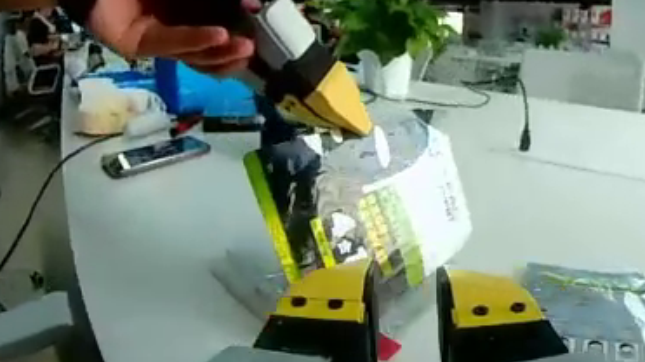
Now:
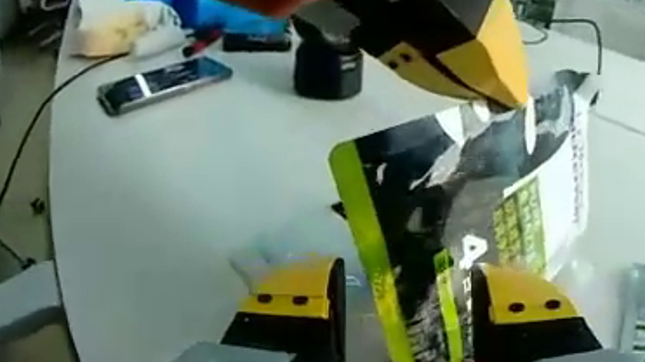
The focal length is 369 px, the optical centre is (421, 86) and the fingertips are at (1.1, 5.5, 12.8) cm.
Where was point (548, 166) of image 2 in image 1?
[404, 175]
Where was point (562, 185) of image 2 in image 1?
[431, 190]
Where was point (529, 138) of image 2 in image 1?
[382, 155]
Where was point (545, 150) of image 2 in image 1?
[399, 164]
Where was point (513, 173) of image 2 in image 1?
[370, 177]
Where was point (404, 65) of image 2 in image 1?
[293, 108]
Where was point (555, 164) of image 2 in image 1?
[412, 174]
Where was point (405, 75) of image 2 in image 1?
[296, 115]
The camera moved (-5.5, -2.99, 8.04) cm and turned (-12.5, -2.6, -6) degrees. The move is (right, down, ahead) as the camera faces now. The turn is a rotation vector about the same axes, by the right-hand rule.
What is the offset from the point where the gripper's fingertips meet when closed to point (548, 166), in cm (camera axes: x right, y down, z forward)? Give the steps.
Match in image 1: (404, 175)
Lens distortion: small
Corrected for the turn = (404, 175) rotated by (12.5, 2.6, 6) degrees = (416, 92)
Shift in x = 416 − 548 = -132 px
Pixels from centre = 416 − 421 = -5 px
Depth = (focal length × move right − pixels from centre × move ahead) / shift = (369 × (-5.5) − (-5) × 8.04) / (-132) = (-2029.5 − (-40.2)) / (-132) = -1989.3 / (-132) = 15.1 cm
Right of the camera ≈ 5.5 cm
Down from the camera ≈ 3.5 cm
Offset = (right, down, depth) − fingertips = (5.5, 3.5, 15.1) − (1.1, 5.5, 12.8) = (4.4, -2.0, 2.3) cm
Between the fingers? no
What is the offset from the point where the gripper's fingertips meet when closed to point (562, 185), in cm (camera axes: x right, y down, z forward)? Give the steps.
Match in image 1: (431, 190)
Lens distortion: too large to triangulate
Depth by eye ≈ 16.1 cm
Right of the camera ≈ 6.6 cm
Down from the camera ≈ 4.7 cm
Offset = (right, down, depth) − fingertips = (6.6, 4.7, 16.1) − (1.1, 5.5, 12.8) = (5.5, -0.8, 3.3) cm
Between the fingers? no
